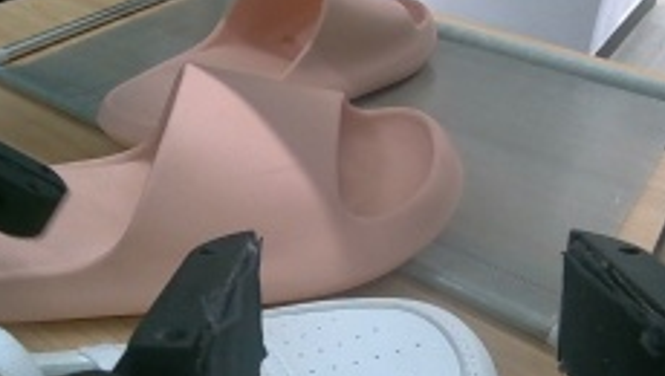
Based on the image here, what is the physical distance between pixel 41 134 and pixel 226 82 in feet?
0.660

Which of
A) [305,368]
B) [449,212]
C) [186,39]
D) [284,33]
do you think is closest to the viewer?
[305,368]

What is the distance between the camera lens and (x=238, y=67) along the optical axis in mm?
405

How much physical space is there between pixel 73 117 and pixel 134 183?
0.138 m

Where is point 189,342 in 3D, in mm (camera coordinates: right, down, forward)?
(-17, 18, 72)

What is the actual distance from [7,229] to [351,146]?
15.8 centimetres

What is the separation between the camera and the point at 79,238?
0.292m

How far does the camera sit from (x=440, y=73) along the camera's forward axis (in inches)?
18.38

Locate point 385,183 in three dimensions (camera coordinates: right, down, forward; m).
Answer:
(0.026, -0.002, 0.306)

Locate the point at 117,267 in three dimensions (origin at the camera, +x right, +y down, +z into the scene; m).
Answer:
(-0.089, 0.033, 0.263)

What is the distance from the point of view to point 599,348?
0.284ft

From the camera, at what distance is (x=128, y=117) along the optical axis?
0.365 metres

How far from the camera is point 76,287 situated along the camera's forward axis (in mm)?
271

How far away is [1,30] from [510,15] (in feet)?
4.983

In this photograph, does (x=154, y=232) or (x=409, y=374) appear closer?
(x=409, y=374)

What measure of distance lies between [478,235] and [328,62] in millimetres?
146

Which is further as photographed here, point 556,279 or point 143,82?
point 143,82

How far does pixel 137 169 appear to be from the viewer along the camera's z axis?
1.074ft

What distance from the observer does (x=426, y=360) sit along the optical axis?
0.193 metres

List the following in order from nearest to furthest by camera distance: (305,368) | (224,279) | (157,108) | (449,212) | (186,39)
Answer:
(224,279)
(305,368)
(449,212)
(157,108)
(186,39)

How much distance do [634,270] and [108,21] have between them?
0.542 metres

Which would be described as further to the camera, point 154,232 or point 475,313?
point 475,313

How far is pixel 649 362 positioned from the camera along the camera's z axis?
0.243 ft
